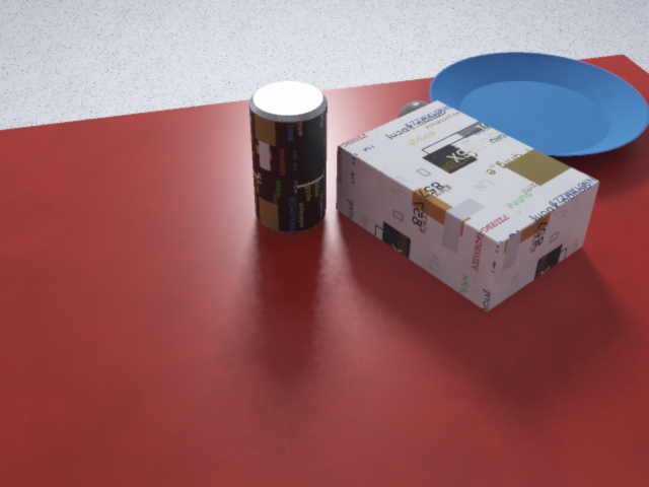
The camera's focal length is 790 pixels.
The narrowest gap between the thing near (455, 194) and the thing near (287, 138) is 0.4 inches.
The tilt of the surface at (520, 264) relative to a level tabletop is 90°.
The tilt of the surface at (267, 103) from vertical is 90°.
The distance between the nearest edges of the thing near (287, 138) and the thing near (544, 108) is 6.7 inches.
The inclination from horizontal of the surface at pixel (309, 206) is 90°.
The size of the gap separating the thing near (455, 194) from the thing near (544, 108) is 1.3 inches.
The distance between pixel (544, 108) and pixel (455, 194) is 12.1 inches.
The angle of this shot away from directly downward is 52°.
